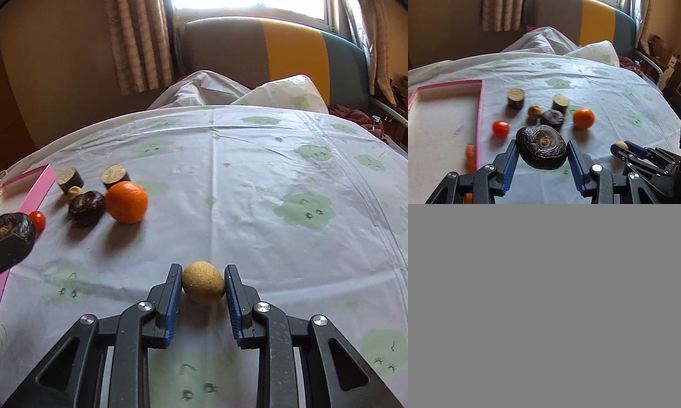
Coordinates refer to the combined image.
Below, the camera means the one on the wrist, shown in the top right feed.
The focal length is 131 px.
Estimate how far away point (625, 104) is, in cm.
31.2
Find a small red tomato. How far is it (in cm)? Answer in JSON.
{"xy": [501, 128], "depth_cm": 19.1}
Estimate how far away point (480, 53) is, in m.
1.073
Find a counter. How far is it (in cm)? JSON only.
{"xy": [599, 95], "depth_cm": 32.1}
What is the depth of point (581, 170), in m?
0.077
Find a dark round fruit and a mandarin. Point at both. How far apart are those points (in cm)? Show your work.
Dark round fruit: at (552, 118), depth ≈ 22.0 cm
Mandarin: at (583, 118), depth ≈ 21.8 cm
Difference across the image ≈ 5.4 cm
Depth difference = 22.0 − 21.8 = 0.2 cm
Total distance = √(difference across the image² + depth difference²) = √(5.4² + 0.2²) = 5.4 cm
